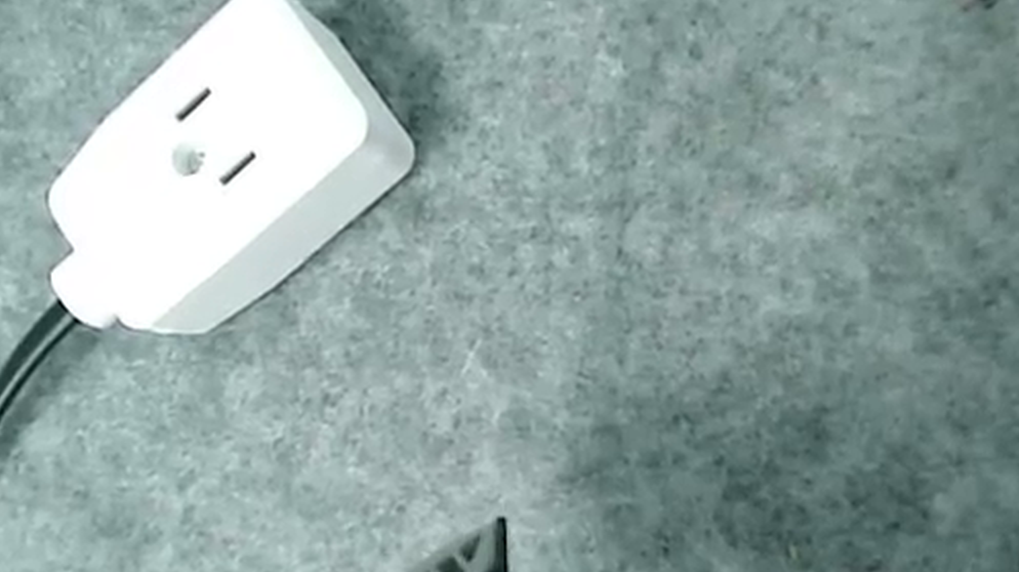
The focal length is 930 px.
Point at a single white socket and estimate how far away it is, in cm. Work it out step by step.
Position in the image: (222, 165)
Endpoints: (61, 302), (352, 59)
Size in pixels = sqrt((352 - 61)**2 + (302 - 59)**2) = 379 px
True size ~ 4.8 cm
Depth = focal length * true size / size in pixels = 930 * 4.8 / 379 = 11.8 cm
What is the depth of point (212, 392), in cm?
12.7
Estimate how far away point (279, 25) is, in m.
0.10
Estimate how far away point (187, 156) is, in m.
0.11
